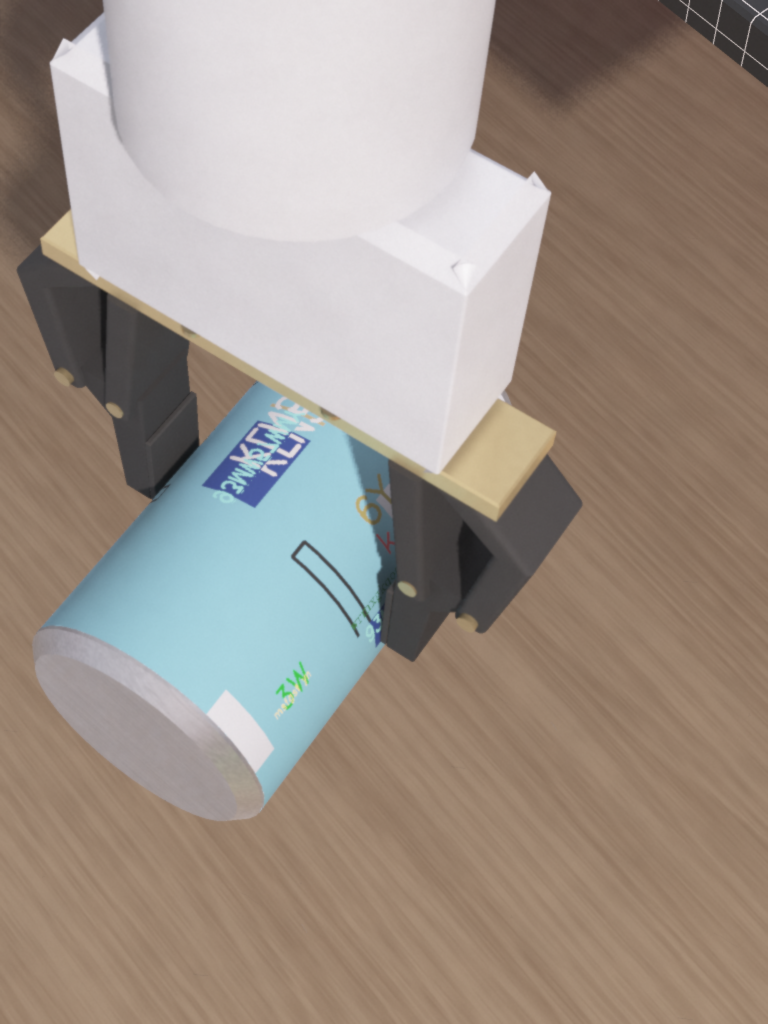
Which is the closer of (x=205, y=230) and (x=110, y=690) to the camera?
(x=205, y=230)

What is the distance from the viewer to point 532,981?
1.441m

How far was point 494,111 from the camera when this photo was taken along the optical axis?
189.8 centimetres

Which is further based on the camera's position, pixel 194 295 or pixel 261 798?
pixel 261 798

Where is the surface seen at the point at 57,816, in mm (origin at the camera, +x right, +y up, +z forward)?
(-285, -265, 1518)

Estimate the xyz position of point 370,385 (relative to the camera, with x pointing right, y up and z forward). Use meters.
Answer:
(-0.002, 0.023, 0.321)

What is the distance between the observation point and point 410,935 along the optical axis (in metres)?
1.462

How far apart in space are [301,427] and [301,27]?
175 millimetres

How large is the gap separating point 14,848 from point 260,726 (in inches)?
46.64

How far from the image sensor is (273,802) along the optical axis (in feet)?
4.989

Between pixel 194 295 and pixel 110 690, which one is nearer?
pixel 194 295

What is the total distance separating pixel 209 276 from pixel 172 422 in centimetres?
9.0

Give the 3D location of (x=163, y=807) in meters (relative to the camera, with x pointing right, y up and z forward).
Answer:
(-0.192, -0.258, 1.520)

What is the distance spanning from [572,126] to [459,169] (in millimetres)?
1645

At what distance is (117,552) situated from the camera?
40.0cm

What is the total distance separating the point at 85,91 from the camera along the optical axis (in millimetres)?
303

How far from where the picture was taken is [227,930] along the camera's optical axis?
146.7cm

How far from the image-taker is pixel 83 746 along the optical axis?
1.549 metres

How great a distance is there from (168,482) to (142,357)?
47 mm

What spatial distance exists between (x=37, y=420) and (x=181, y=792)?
1348 mm

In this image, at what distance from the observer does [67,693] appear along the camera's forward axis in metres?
0.404
